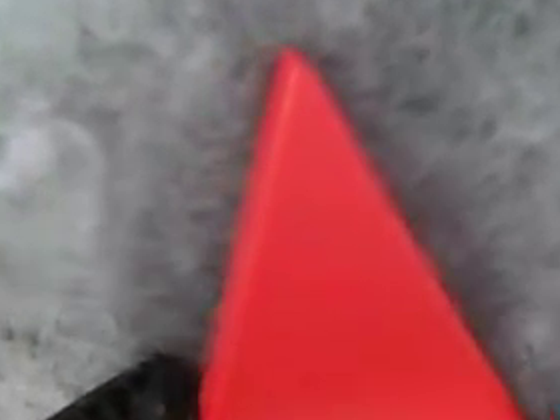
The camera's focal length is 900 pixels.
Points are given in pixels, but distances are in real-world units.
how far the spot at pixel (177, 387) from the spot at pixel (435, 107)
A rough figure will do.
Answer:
4 cm
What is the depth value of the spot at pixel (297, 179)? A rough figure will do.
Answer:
9 cm
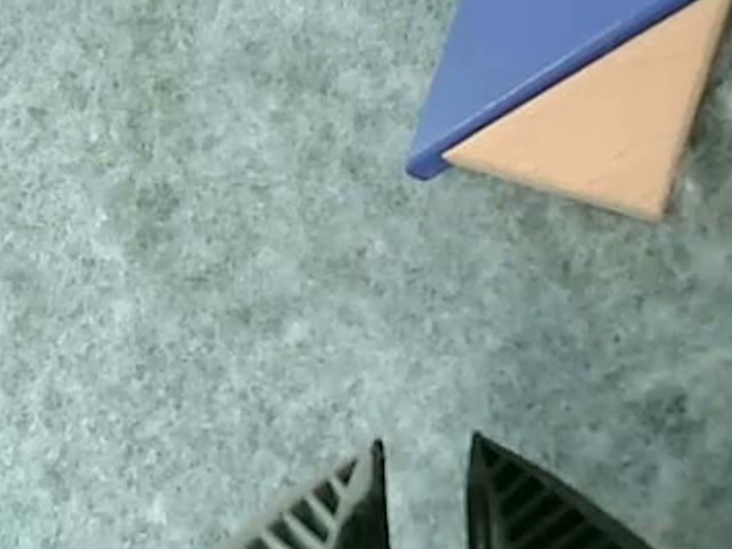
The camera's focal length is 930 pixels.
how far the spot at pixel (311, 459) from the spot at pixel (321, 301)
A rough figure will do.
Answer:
3 cm
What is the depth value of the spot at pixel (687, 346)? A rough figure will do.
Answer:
13 cm
